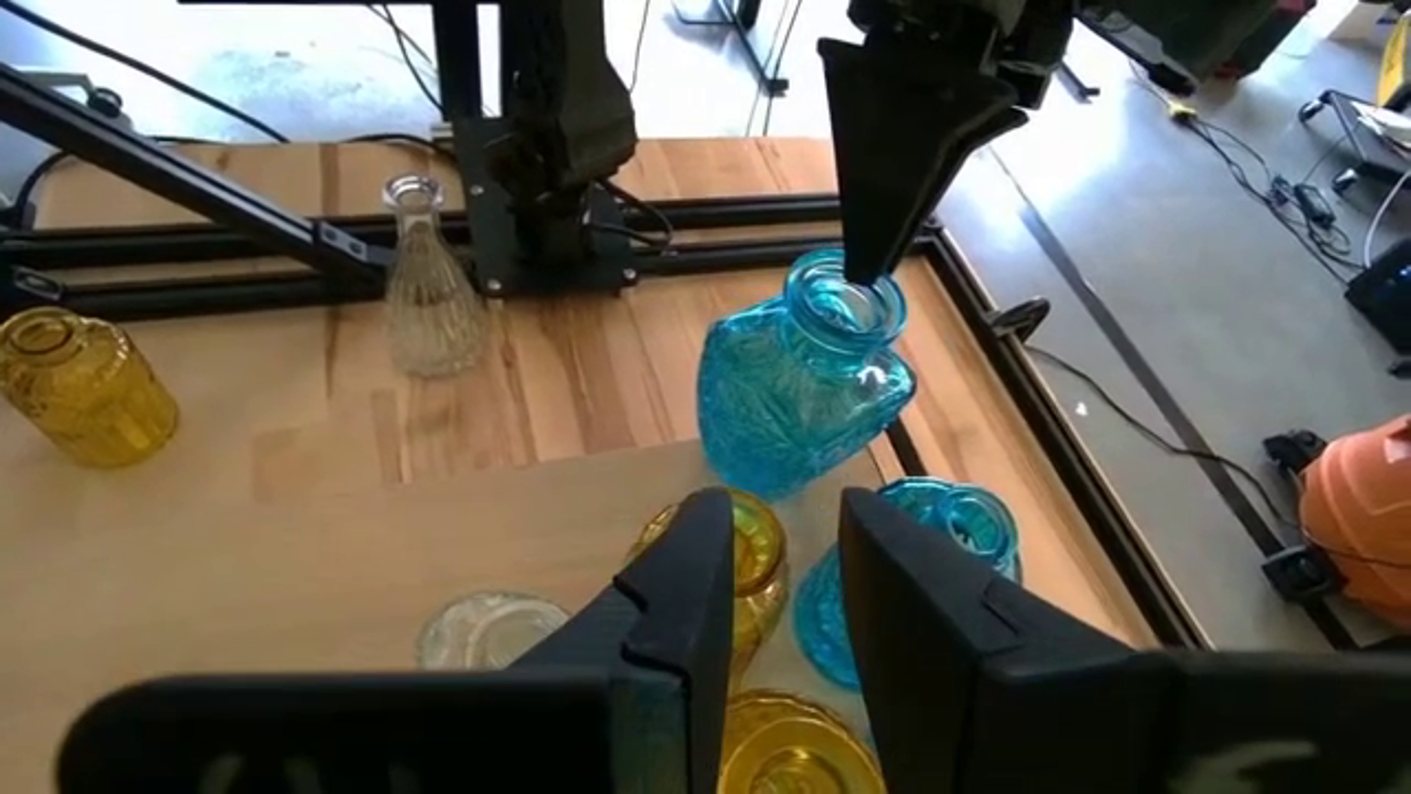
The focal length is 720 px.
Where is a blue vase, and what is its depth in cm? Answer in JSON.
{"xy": [805, 384], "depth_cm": 27.1}
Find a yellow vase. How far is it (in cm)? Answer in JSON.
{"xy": [80, 384], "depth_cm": 38.5}
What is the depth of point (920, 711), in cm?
7.2
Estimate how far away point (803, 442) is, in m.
0.28
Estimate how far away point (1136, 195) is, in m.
2.49
